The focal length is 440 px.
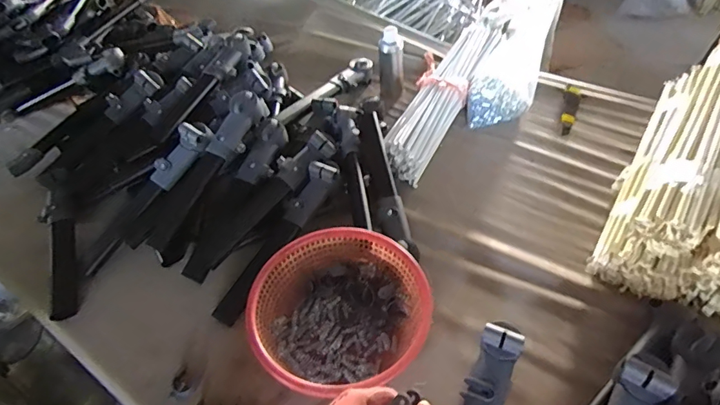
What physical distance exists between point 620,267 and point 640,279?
0.116 feet

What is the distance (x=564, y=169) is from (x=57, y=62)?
1.462 meters

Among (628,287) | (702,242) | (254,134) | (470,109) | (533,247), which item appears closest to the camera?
(702,242)

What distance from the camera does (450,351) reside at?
0.773 meters

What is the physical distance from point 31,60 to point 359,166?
1090mm

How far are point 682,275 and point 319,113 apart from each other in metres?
0.817

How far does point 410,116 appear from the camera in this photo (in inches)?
42.83

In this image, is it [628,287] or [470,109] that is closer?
[628,287]

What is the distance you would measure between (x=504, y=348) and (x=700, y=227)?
1.157 feet

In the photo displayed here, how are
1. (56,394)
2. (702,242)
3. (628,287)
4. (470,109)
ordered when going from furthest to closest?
(56,394) > (470,109) > (628,287) > (702,242)

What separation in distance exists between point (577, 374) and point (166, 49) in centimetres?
128.3

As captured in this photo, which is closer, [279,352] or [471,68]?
[279,352]

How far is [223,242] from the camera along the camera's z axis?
91.7 centimetres

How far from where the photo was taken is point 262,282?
2.565ft

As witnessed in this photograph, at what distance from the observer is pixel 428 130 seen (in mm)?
1063

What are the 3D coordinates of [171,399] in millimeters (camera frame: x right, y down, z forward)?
(-313, 328, 740)

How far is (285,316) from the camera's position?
816 millimetres

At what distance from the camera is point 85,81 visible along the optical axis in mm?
1288

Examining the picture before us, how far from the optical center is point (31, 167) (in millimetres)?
1128

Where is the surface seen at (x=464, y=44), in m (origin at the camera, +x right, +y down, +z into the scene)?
(0.311, -0.473, 1.328)

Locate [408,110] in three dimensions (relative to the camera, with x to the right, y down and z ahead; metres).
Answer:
(0.122, -0.230, 1.111)

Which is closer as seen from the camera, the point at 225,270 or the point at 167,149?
the point at 225,270

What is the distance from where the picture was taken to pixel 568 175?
3.357 ft
